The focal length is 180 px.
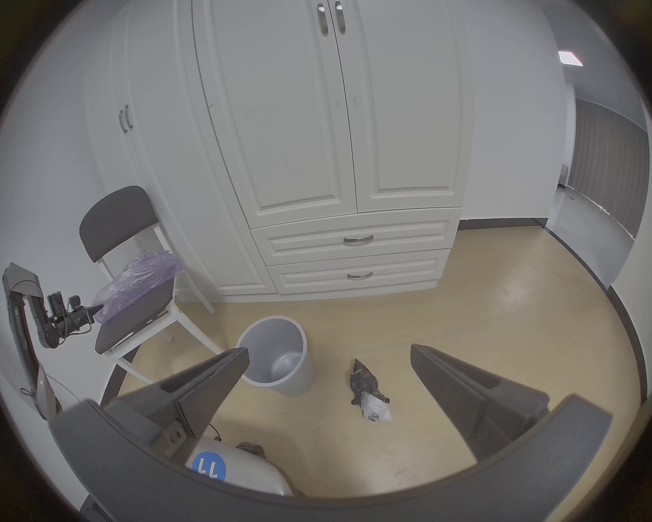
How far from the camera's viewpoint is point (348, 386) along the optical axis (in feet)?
1.81

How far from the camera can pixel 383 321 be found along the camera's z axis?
73.8 cm

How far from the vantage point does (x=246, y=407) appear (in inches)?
20.24

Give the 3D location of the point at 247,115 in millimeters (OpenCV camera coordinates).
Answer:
(-225, -417, 386)

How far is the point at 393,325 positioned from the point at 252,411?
665 mm

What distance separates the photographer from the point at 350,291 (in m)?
0.84

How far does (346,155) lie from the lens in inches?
18.26

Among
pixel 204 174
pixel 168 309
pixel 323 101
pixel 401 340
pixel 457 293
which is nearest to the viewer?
pixel 323 101

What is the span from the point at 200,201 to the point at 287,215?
13.57 inches

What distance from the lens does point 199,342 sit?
0.76 m

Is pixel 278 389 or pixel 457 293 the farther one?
pixel 457 293

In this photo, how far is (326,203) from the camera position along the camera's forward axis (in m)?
0.56

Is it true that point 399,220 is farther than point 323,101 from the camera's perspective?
Yes

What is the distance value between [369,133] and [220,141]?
1.471 ft

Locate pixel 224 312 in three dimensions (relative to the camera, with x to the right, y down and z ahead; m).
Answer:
(-0.581, 0.293, 0.911)

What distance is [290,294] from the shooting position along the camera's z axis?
87.4 cm

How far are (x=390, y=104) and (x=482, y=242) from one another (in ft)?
3.95

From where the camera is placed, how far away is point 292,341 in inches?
24.16

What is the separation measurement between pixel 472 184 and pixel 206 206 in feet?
5.06

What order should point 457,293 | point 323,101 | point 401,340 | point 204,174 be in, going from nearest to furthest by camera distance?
point 323,101 < point 204,174 < point 401,340 < point 457,293

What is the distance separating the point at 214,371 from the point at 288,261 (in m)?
0.67

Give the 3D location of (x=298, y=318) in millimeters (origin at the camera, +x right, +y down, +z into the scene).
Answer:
(-131, 274, 826)

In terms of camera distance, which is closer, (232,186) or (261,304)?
(232,186)
